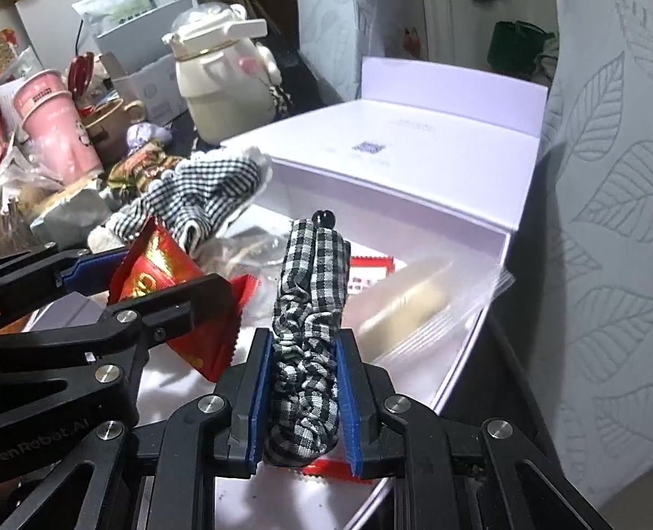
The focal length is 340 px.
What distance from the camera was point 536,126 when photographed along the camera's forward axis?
0.278 m

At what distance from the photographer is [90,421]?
0.203ft

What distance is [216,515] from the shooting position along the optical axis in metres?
0.132

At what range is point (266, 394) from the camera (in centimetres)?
9.1

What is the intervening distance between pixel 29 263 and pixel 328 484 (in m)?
0.179

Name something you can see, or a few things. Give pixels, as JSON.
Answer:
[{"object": "clear zip bag", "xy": [421, 308]}]

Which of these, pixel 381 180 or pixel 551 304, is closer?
pixel 381 180

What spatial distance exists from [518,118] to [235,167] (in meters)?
0.283

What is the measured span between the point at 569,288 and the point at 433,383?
0.851 ft

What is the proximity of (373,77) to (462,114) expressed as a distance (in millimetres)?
116

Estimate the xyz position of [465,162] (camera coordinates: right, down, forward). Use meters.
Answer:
(0.095, -0.068, 0.209)

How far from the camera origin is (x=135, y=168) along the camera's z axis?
303 millimetres

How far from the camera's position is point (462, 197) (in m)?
0.171

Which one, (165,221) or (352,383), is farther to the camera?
(165,221)

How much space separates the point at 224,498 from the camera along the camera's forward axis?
138 mm

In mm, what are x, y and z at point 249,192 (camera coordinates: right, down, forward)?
(-48, -46, 208)

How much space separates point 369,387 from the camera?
0.286 ft

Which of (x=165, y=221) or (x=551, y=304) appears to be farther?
(x=551, y=304)
